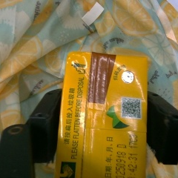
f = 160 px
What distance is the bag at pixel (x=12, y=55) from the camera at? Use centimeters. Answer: 12.8
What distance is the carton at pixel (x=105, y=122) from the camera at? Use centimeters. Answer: 7.2
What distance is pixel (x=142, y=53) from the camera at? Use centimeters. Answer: 16.4
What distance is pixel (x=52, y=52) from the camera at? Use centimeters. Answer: 15.9
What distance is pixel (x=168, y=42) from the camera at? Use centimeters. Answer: 16.5
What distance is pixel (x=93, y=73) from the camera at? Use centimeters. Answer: 7.6
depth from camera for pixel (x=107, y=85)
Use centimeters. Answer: 7.5
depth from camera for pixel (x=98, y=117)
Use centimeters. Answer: 7.2
